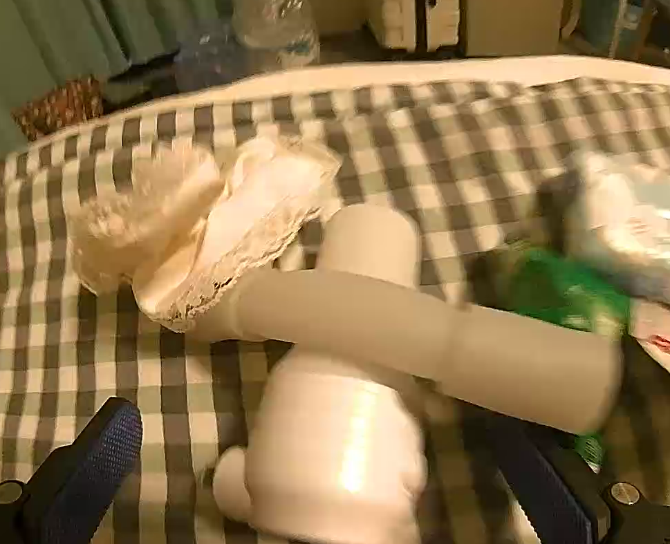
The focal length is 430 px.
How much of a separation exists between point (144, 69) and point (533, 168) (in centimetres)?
179.6

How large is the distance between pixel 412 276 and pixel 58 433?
0.428 ft

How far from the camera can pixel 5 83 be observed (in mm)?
921

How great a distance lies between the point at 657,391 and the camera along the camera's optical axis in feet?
0.344

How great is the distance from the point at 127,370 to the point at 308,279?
0.076 m

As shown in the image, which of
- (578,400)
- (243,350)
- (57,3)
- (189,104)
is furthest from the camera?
(57,3)

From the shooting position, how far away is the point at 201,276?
4.31 inches

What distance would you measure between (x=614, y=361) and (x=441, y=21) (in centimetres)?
141.4

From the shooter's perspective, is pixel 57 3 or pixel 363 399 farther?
pixel 57 3

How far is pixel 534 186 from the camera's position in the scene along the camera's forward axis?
0.479ft

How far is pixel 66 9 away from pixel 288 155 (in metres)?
1.735

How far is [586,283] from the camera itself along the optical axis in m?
0.104

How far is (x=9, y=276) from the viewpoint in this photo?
0.493 feet

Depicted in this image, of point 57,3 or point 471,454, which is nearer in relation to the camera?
point 471,454

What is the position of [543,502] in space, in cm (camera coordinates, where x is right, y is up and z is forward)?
(4.4, -4.8, 7.2)

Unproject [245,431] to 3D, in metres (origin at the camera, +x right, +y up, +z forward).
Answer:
(-0.026, -0.047, 0.118)

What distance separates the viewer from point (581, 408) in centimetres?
7.3

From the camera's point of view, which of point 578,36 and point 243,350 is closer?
point 243,350

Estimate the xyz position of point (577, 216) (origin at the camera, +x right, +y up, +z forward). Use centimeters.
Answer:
(7.9, 1.8, 12.1)

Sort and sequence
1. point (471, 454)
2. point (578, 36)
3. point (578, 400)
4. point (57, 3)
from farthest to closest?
1. point (578, 36)
2. point (57, 3)
3. point (471, 454)
4. point (578, 400)

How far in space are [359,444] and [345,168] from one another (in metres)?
0.108

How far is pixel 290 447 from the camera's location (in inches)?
3.30

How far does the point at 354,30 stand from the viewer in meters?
1.509
